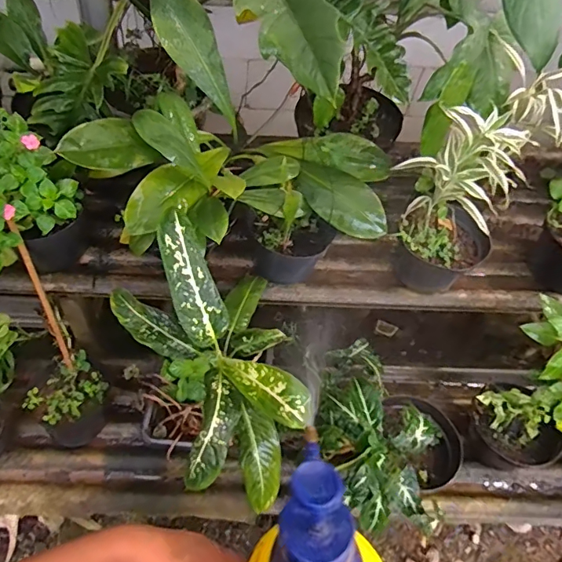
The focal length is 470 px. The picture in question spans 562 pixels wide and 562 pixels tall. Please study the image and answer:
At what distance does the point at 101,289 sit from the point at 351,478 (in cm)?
58.6

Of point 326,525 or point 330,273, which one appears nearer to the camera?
point 326,525

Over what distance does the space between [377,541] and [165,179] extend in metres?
1.231

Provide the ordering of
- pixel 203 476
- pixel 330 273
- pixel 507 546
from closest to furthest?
pixel 203 476, pixel 330 273, pixel 507 546

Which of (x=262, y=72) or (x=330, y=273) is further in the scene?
(x=262, y=72)

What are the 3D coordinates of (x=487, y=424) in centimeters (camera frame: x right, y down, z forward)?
(42.7, 29.6, 106.6)

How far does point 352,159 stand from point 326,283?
0.262 metres

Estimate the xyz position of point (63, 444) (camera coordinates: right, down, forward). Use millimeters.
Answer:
(-484, 362, 1046)

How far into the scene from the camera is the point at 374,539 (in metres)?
1.473

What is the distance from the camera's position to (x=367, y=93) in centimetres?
108.3

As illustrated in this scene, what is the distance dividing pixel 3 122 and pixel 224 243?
0.506 m

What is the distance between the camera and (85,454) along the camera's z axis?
3.420 ft

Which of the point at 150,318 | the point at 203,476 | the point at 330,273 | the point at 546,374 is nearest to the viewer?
the point at 203,476

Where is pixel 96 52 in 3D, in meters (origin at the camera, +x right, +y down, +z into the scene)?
(-0.359, -0.445, 0.862)

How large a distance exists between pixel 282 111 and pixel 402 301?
47.7cm

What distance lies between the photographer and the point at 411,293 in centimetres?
101.5

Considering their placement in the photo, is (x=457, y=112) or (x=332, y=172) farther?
(x=332, y=172)

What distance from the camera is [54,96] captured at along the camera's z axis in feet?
2.917

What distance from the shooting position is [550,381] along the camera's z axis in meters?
0.916

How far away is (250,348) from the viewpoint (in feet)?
2.735

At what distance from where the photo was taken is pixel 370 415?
33.85 inches

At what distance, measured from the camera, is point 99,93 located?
2.913 ft

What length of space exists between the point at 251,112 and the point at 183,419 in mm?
1172
